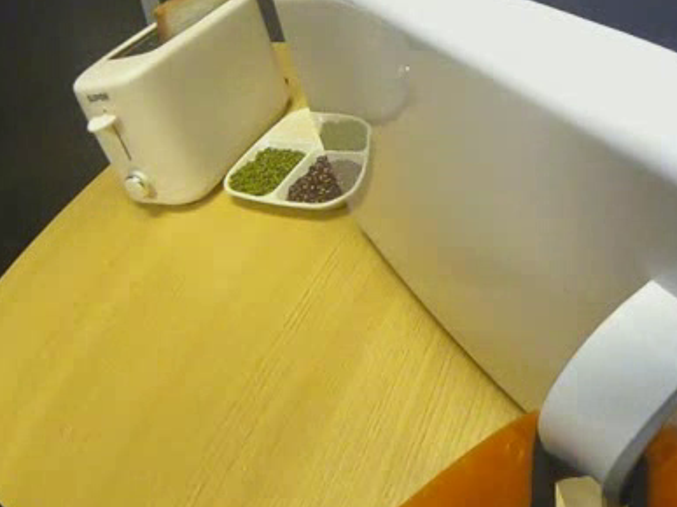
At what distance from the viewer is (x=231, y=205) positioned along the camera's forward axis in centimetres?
54.1

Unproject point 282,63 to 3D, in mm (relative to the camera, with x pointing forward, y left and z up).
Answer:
(755, 94, 286)

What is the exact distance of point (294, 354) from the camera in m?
0.378

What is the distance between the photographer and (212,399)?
373mm

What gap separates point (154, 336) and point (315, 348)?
0.486 feet

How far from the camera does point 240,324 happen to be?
417 mm

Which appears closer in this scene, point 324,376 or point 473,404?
point 473,404

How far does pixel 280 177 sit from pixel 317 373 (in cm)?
24.7

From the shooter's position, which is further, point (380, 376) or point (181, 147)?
point (181, 147)

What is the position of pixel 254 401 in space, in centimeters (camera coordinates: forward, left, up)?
(36.0, 6.1, -10.6)

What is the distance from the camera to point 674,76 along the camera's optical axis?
9.5 cm

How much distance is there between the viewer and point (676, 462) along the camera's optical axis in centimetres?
9.9

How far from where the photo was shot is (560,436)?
0.107 metres

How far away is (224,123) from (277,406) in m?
0.345

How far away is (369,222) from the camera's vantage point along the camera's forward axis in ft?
1.177

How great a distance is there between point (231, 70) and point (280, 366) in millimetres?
358

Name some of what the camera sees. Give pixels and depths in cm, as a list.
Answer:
- door handle [627, 387]: 9.4 cm
- tabletop [193, 387]: 38.7 cm

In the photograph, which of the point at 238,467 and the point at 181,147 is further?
the point at 181,147
